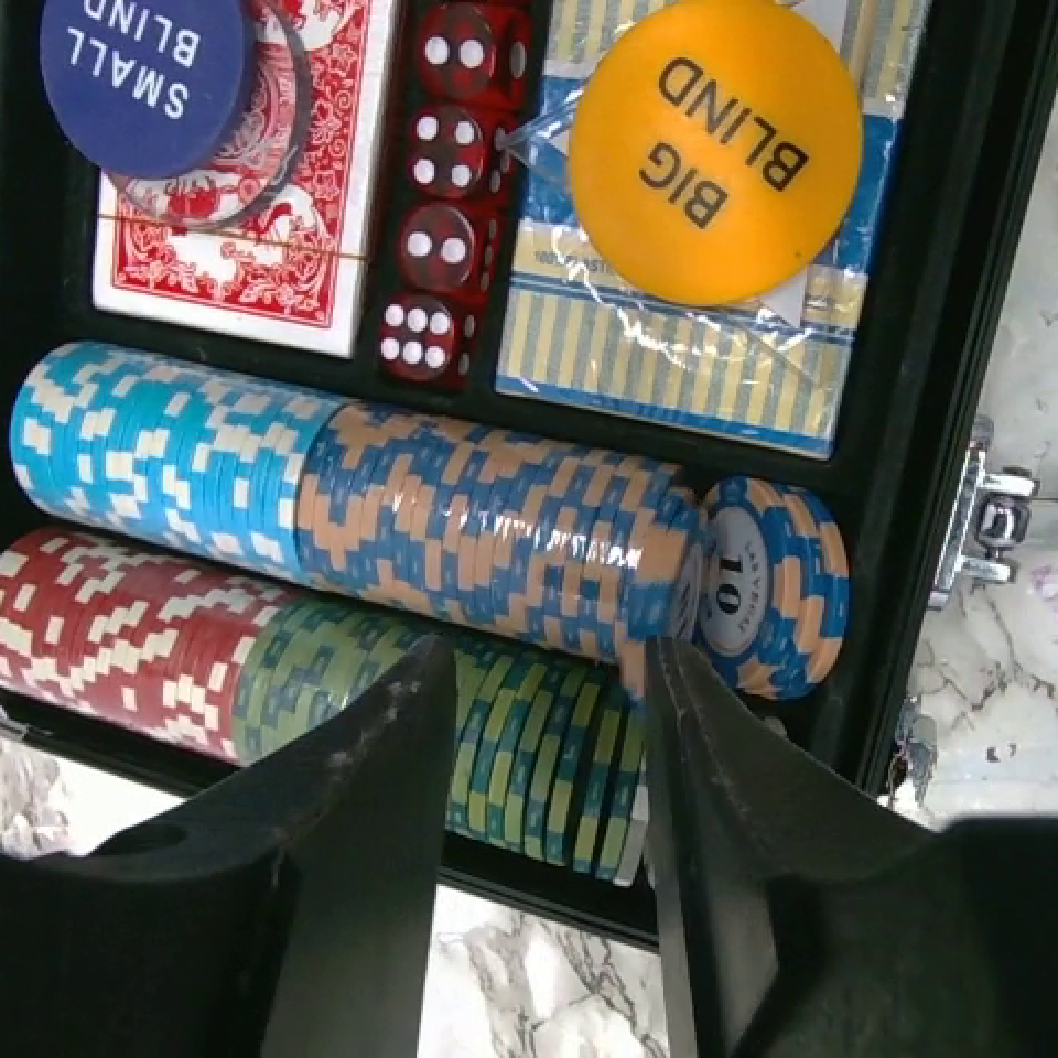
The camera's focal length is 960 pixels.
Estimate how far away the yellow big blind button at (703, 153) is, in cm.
15.8
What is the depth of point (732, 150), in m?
0.15
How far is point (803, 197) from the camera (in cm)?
15.3
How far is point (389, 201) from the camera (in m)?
0.19
